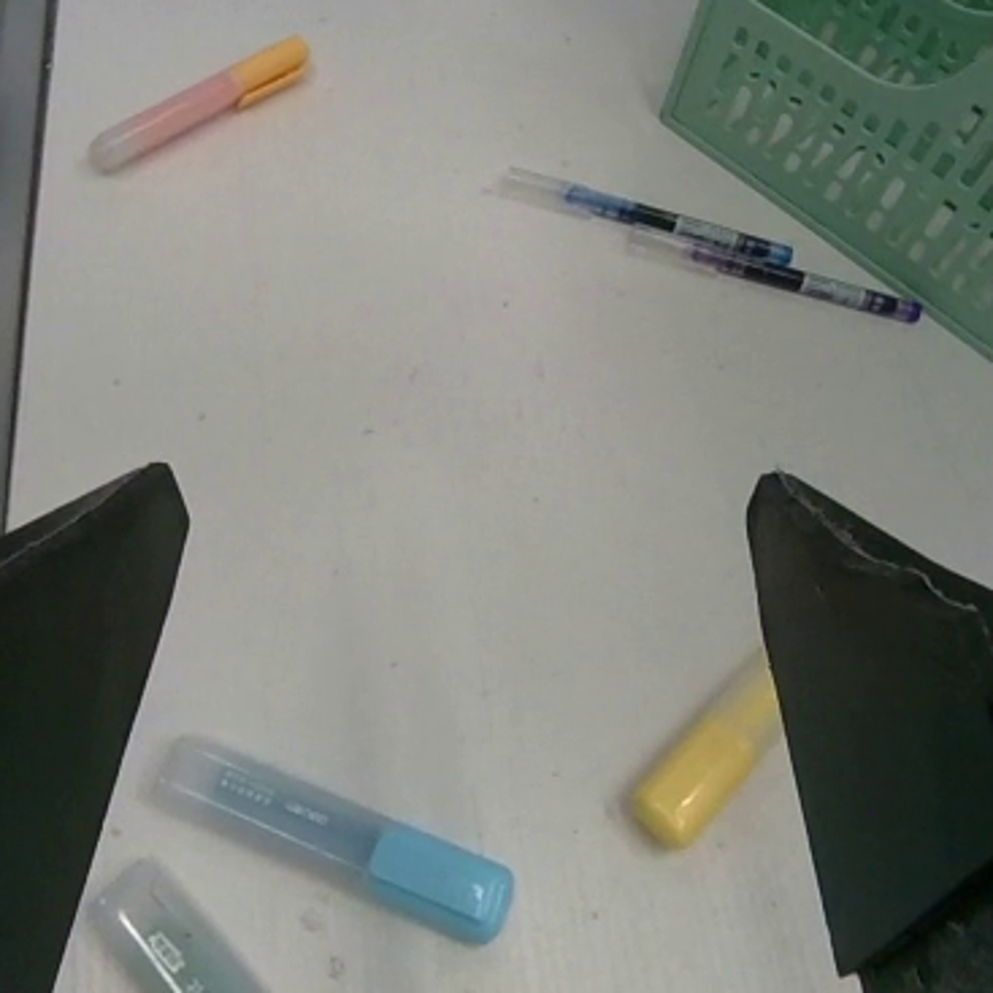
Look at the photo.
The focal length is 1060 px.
If the image were mirrored left-to-right, which side would the yellow highlighter at pixel (x=691, y=783) be on relative to the blue highlighter at pixel (x=404, y=867), right or left? left
If I tell someone standing where the camera is to look right of the blue highlighter at pixel (x=404, y=867) to find the yellow highlighter at pixel (x=691, y=783), is that correct advice? yes
